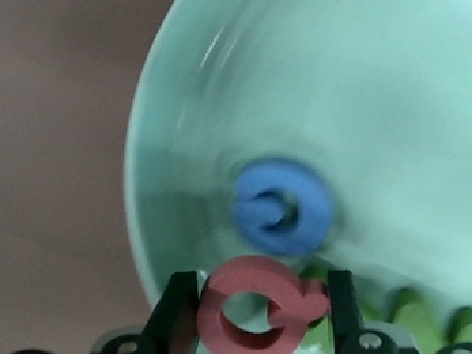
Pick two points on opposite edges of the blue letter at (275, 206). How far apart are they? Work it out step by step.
Real span ≈ 3.1 cm
Edges: (233, 200), (333, 214)
Apparent span = √((333 − 233)² + (214 − 200)²) = 101 px
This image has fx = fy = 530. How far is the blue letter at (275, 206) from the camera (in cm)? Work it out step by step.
Depth = focal length × real span ÷ apparent span = 530 × 3.1 ÷ 101 = 16.3 cm
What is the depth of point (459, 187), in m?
0.163
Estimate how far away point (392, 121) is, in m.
0.160
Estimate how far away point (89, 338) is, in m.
0.184
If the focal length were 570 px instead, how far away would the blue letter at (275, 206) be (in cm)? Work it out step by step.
Depth = focal length × real span ÷ apparent span = 570 × 3.1 ÷ 101 = 17.5 cm
